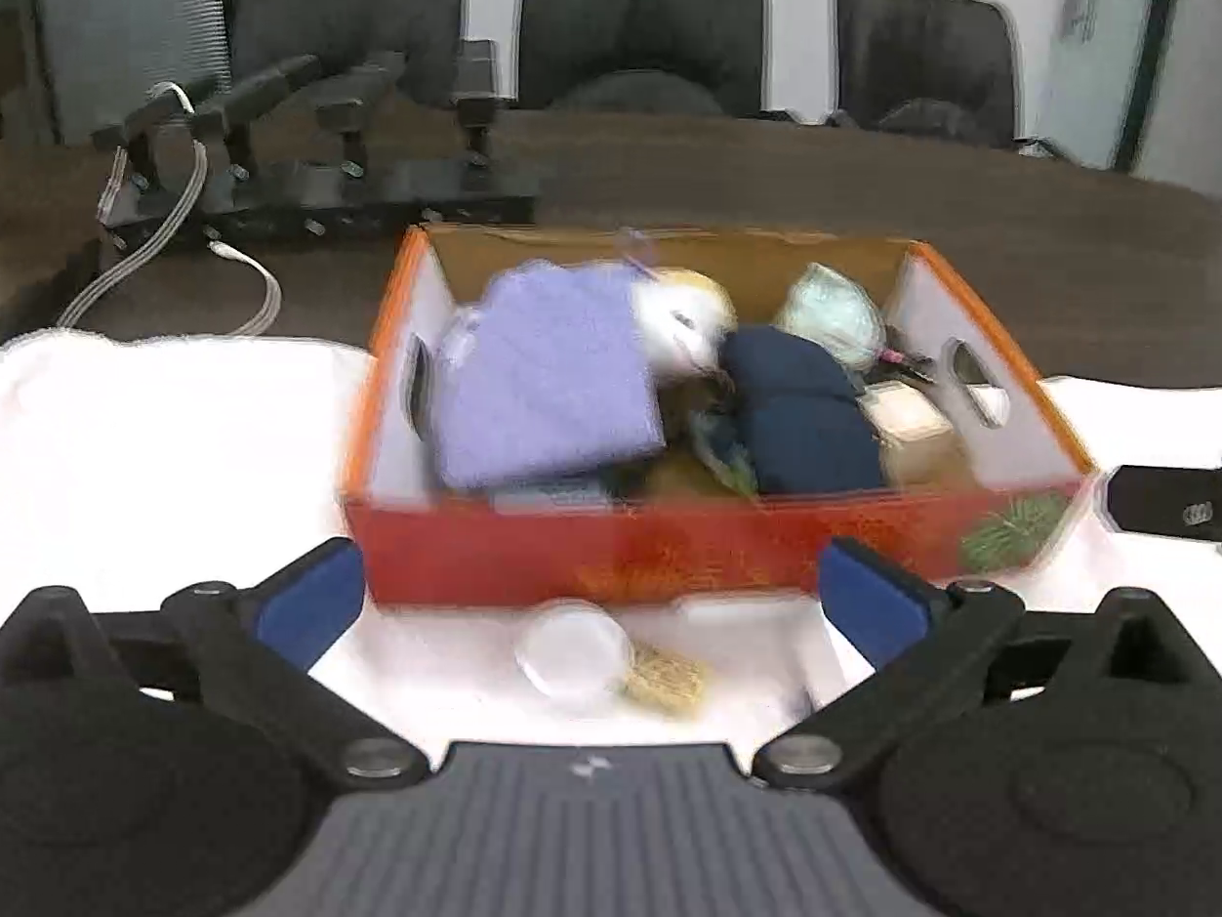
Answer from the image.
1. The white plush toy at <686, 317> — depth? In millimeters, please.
339 millimeters
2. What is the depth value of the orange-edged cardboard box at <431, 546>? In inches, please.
10.2 inches
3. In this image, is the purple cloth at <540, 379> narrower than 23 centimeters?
yes
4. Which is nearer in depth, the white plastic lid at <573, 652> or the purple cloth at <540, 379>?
the white plastic lid
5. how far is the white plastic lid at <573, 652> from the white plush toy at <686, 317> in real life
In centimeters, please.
15.9 centimeters
